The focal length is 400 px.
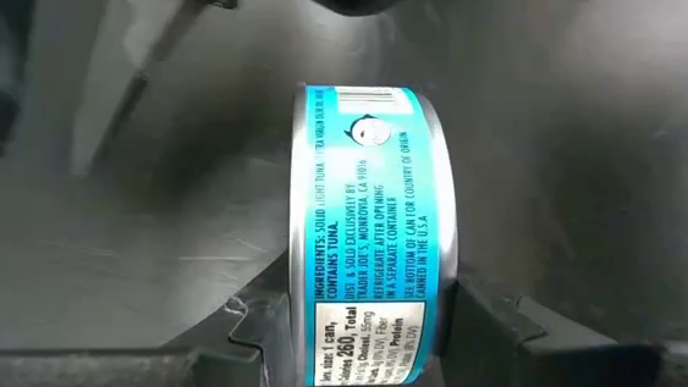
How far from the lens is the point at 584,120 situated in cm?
21.1

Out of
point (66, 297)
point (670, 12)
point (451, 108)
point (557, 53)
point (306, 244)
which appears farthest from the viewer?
point (670, 12)

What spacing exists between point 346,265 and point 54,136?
0.15 meters

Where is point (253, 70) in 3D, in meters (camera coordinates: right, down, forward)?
(-0.044, -0.060, 0.192)

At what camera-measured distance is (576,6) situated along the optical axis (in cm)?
24.6

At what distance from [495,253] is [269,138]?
112 mm

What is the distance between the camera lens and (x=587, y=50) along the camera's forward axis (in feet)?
0.76

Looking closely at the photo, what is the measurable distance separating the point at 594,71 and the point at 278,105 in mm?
178

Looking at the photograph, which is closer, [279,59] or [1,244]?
[1,244]

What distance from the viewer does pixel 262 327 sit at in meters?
0.06

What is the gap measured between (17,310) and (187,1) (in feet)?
0.41

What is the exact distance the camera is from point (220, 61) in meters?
0.19

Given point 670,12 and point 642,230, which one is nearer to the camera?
point 642,230

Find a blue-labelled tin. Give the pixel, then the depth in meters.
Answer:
(365, 228), 0.080 meters

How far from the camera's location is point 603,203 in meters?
0.19

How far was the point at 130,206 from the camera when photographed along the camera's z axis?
0.16 meters

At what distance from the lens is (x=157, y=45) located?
10.6 cm

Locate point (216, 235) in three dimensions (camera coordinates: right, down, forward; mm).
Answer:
(-51, 17, 159)
